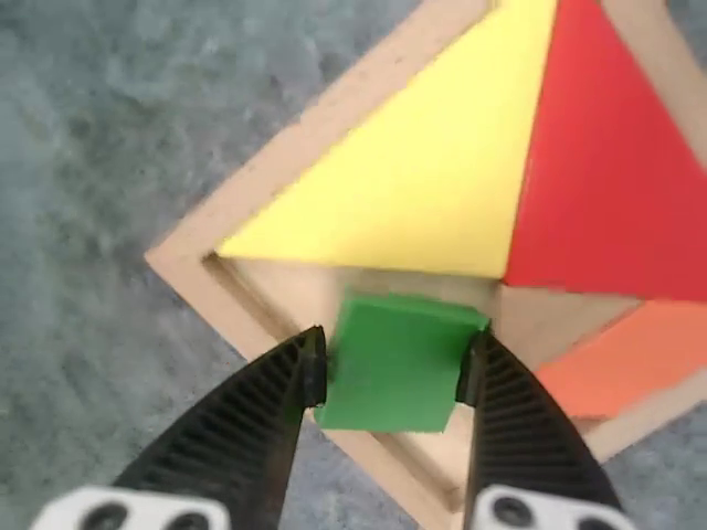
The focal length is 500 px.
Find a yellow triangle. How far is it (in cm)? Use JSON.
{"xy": [432, 187], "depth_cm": 11.8}
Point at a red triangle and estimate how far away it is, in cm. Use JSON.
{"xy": [597, 187], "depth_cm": 11.5}
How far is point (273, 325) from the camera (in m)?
0.136
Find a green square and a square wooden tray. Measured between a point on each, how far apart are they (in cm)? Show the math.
Green square: pixel (392, 370), depth: about 12.9 cm
Square wooden tray: pixel (319, 133), depth: about 11.6 cm
Offset across the image: about 6.0 cm
Depth offset = 12.9 - 11.6 = 1.3 cm
Total distance = sqrt(offset across the image^2 + depth offset^2) = sqrt(6.0^2 + 1.3^2) = 6.1 cm
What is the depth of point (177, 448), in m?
0.086
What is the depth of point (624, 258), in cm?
12.0
